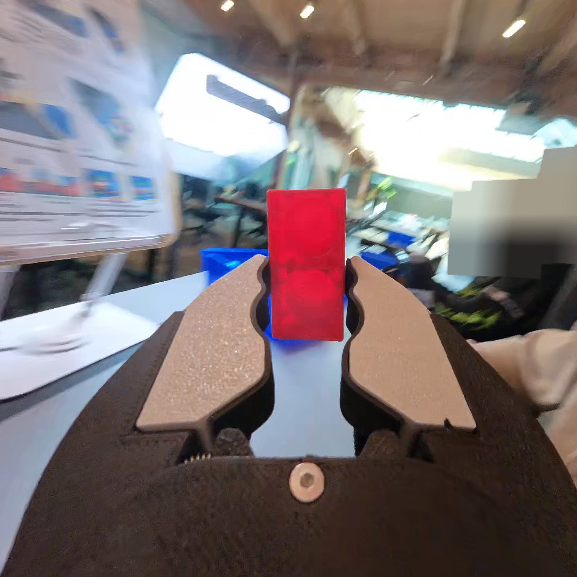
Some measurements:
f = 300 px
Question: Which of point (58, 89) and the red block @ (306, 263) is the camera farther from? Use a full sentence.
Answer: In this photo, of point (58, 89) and the red block @ (306, 263), the more distant one is point (58, 89).

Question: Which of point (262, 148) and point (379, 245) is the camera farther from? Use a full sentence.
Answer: In this photo, of point (262, 148) and point (379, 245), the more distant one is point (379, 245).

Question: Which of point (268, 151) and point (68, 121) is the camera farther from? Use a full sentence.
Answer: In this photo, of point (268, 151) and point (68, 121), the more distant one is point (268, 151).

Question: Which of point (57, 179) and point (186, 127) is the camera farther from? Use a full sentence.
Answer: In this photo, of point (57, 179) and point (186, 127), the more distant one is point (186, 127).

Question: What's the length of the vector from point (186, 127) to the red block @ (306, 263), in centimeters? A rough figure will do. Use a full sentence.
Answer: In the real scene, point (186, 127) and the red block @ (306, 263) are separated by 71cm, point to point.

